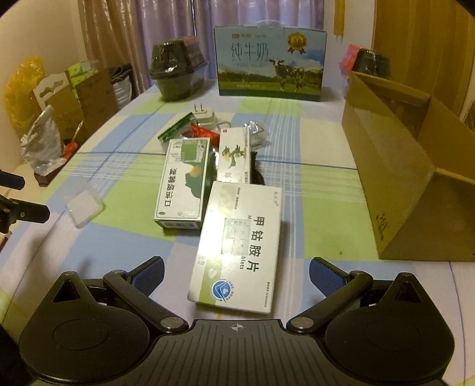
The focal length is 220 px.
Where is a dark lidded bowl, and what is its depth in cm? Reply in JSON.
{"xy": [177, 73], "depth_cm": 47.8}
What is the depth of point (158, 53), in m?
0.440
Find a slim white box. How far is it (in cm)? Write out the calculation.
Position in the image: (234, 156)
Edges: (219, 153), (250, 155)
Apparent size = √((250 - 219)² + (155 - 153)²) = 31 px
Physical size ≈ 3.8 cm
Distance = focal length · physical size / apparent size = 220 · 3.8 / 31 = 27.0 cm
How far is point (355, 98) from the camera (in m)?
0.320
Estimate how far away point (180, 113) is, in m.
0.492
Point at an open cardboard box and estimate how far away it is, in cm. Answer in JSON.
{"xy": [395, 166], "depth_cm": 19.0}
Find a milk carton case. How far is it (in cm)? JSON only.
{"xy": [269, 62], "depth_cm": 46.4}
